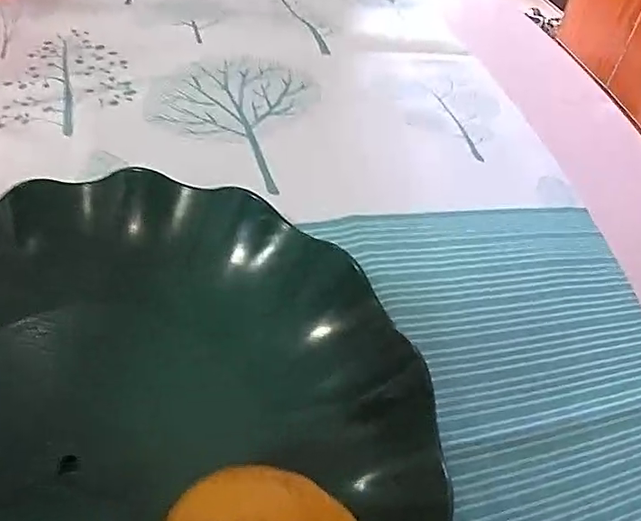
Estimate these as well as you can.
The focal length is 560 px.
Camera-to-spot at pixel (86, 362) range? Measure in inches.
7.1 inches

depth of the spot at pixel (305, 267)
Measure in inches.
7.8 inches

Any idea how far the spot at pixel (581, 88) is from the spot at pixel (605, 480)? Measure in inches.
12.0 inches

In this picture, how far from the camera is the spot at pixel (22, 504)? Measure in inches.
5.7 inches

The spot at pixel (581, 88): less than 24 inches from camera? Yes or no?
yes

